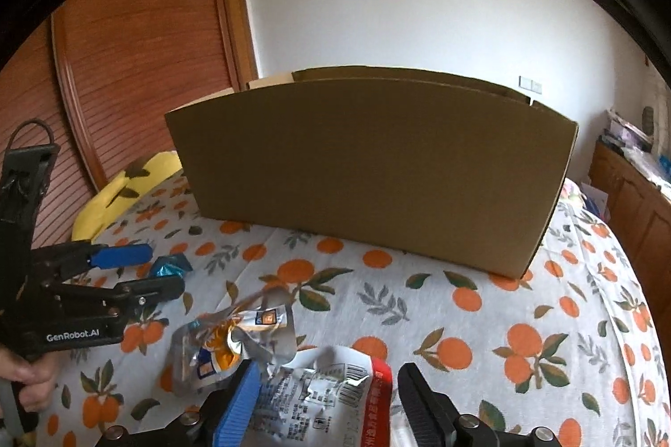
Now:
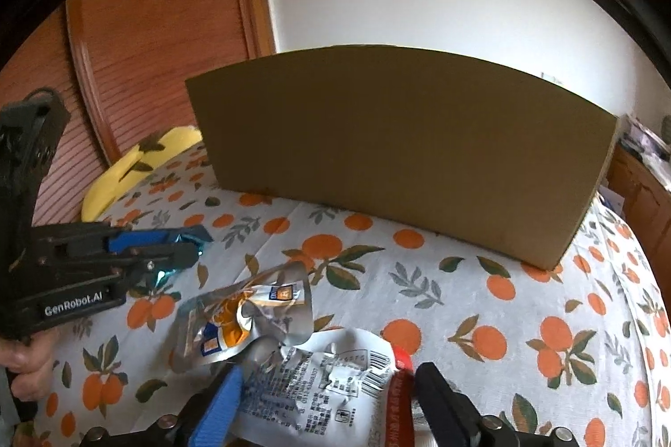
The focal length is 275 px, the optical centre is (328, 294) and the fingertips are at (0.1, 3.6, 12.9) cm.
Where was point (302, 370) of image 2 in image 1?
[285, 385]
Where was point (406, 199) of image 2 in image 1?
[372, 222]
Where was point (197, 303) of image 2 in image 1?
[189, 330]
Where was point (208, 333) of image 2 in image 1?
[202, 357]
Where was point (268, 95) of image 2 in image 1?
[242, 129]
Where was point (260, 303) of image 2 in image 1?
[247, 329]
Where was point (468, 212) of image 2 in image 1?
[432, 229]
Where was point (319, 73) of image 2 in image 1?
[288, 106]
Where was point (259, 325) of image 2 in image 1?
[248, 348]
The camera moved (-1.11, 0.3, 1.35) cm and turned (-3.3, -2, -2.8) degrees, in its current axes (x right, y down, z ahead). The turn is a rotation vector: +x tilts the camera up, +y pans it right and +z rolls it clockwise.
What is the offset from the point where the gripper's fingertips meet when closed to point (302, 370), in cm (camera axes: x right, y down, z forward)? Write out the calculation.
Match in image 1: (285, 385)
Lens distortion: too large to triangulate
Depth ≈ 10.2 cm
Right of the camera = (x - centre x) × depth / focal length = (302 - 328) × 10.2 / 275 = -1.0 cm
Down from the camera = (y - centre y) × depth / focal length = (370 - 294) × 10.2 / 275 = 2.8 cm
Offset = (right, down, depth) - fingertips = (-1.0, 2.8, 10.2) - (0.1, 3.6, 12.9) = (-1.1, -0.8, -2.7) cm
Is that point where the fingertips would close? maybe
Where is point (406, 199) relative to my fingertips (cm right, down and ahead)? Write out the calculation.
Match in image 1: (372, 222)
Lens distortion: too large to triangulate
Depth ≈ 16.9 cm
Right of the camera ≈ 5.2 cm
Down from the camera ≈ -6.3 cm
Offset = (right, down, depth) - fingertips = (5.2, -6.3, 16.9) - (0.1, 3.6, 12.9) = (5.1, -9.9, 4.0) cm
Is that point where the fingertips would close? no
